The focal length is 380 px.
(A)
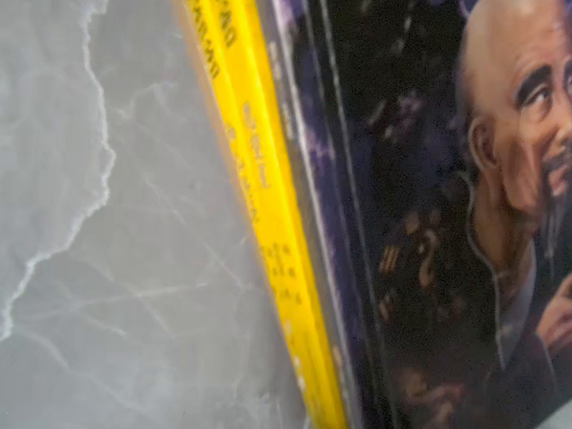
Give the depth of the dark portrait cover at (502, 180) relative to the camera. Roughly 0.086 m.
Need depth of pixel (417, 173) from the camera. 0.078 m from the camera.
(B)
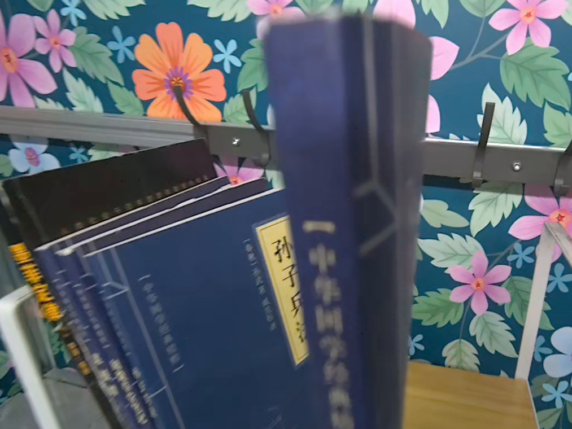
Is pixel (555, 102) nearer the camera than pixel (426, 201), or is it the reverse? Pixel (555, 102) is nearer the lens.
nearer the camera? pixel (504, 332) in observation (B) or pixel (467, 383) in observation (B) Pixel (467, 383) in observation (B), it seems.
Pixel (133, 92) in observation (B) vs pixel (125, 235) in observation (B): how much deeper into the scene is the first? About 0.324 m.
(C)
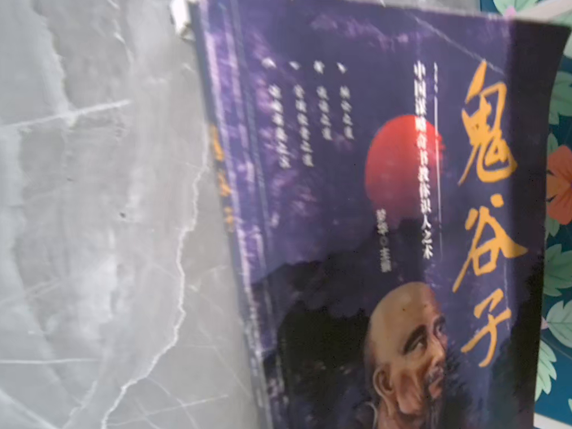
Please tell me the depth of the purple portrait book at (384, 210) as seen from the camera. Roughly 0.131 m.
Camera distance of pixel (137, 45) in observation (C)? Roughly 0.184 m.
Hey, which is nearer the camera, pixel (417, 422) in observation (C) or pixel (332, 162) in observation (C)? pixel (332, 162) in observation (C)
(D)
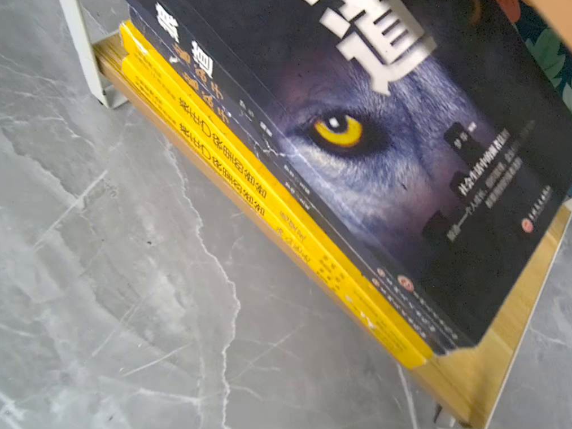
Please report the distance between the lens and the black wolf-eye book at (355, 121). About 0.164 m from the camera.
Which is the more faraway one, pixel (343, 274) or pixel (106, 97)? Pixel (106, 97) is deeper.
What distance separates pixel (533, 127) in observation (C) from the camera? The camera is 0.166 m from pixel (533, 127) in observation (C).
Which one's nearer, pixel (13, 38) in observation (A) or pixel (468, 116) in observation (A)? Pixel (468, 116) in observation (A), I think.
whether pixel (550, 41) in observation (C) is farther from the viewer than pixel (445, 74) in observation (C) Yes
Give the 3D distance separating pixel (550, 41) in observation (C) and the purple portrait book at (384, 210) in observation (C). It's about 0.122 m.
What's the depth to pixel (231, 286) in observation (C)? Somewhere near 0.205 m.
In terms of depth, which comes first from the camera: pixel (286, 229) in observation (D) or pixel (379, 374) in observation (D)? Pixel (286, 229) in observation (D) is in front.
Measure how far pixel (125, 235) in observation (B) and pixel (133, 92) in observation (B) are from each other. Around 0.371 m, point to point.
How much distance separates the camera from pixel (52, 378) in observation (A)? That's 0.130 m.
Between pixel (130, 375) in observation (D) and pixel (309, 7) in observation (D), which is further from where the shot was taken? Pixel (130, 375) in observation (D).
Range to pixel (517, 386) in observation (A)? It's about 0.098 m away.
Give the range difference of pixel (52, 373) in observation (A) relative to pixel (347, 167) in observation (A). Approximately 0.057 m.
